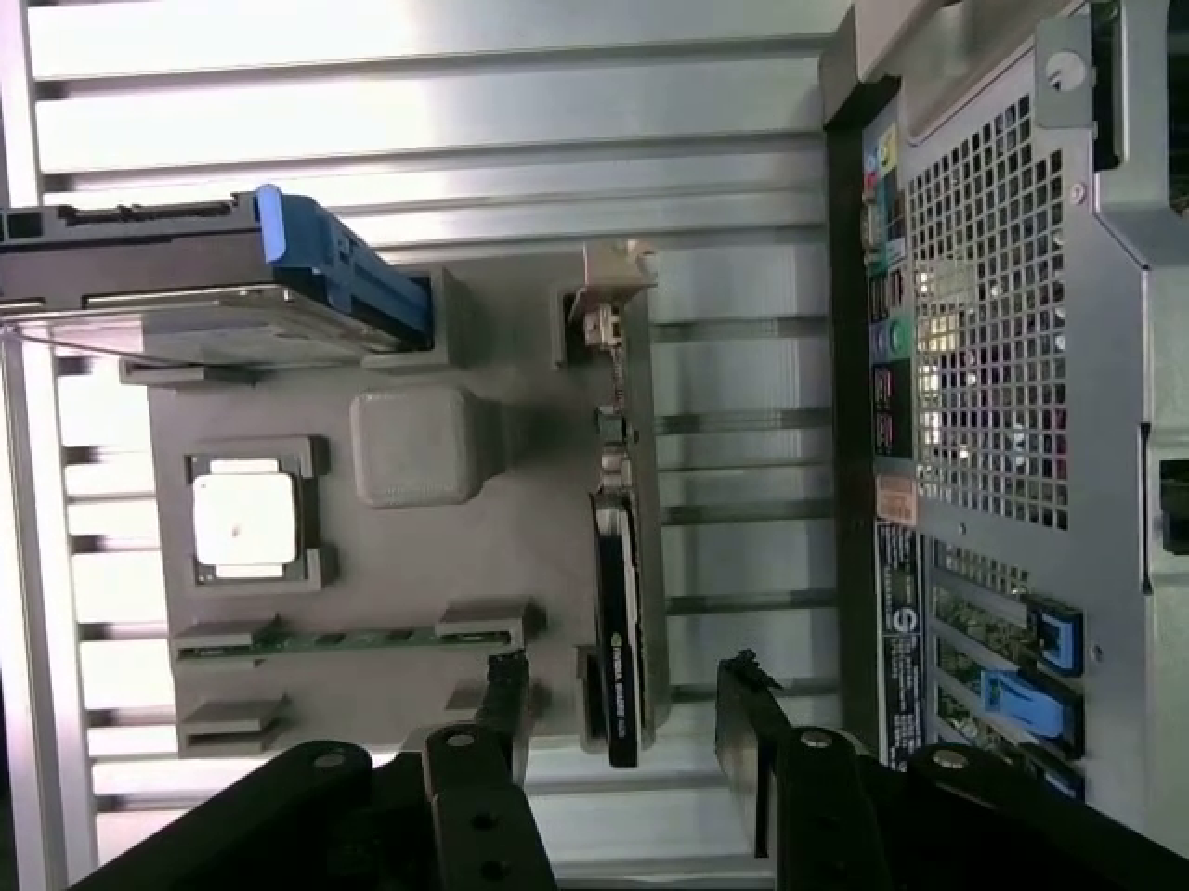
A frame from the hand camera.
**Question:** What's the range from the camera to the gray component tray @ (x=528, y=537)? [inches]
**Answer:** 12.5

